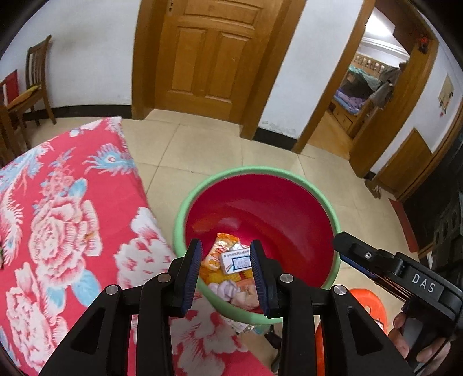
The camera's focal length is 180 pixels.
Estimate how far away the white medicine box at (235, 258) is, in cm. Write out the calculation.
True size ≈ 5.2 cm
Edge pixels: (233, 249), (238, 272)
Apparent size = sqrt((238 - 233)^2 + (272 - 249)^2) = 24 px
Depth = focal length * true size / apparent size = 180 * 5.2 / 24 = 39.0 cm
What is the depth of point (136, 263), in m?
0.14
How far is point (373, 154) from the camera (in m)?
1.37
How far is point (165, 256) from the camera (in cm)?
15.8
